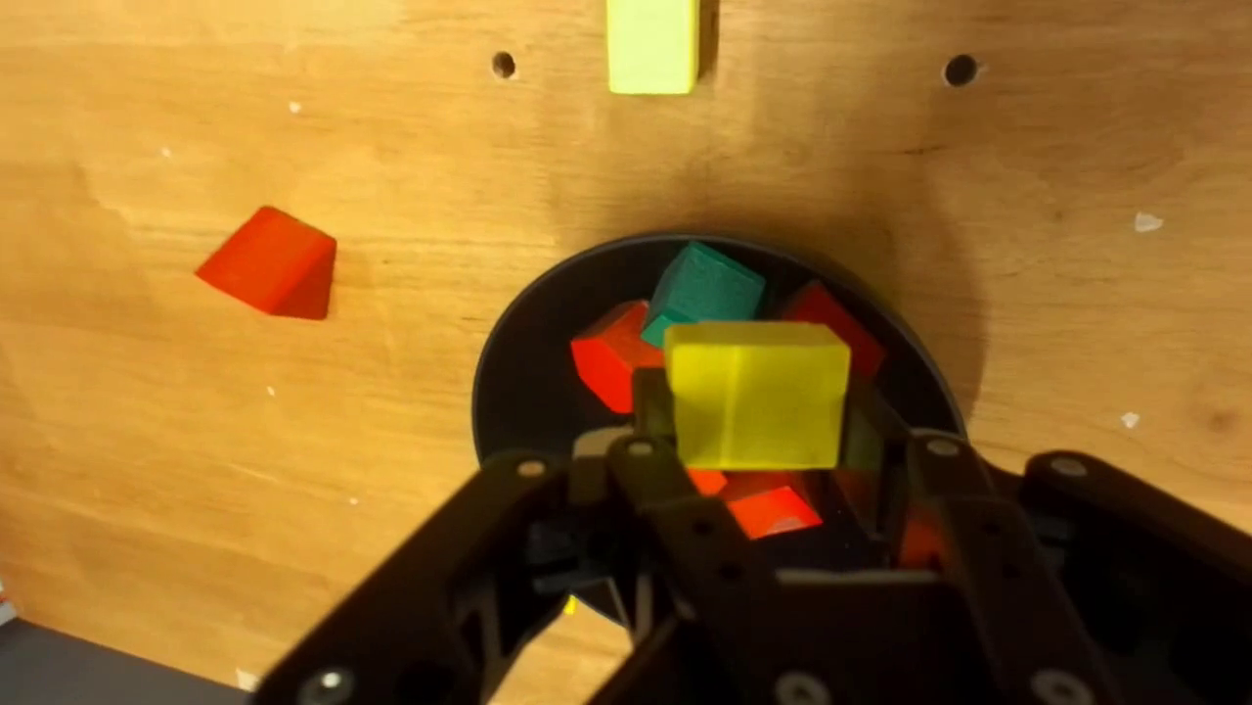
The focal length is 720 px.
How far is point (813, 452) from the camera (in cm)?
16.0
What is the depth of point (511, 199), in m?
0.29
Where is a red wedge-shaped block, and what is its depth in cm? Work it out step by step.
Location: (810, 306)
Opposite edges: (794, 296), (882, 360)
Size in the image = sqrt((882 - 794)^2 + (360 - 296)^2) = 109 px
True size: about 3.8 cm
Distance = focal length * true size / size in the image = 720 * 3.8 / 109 = 25.1 cm
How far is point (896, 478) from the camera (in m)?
0.13
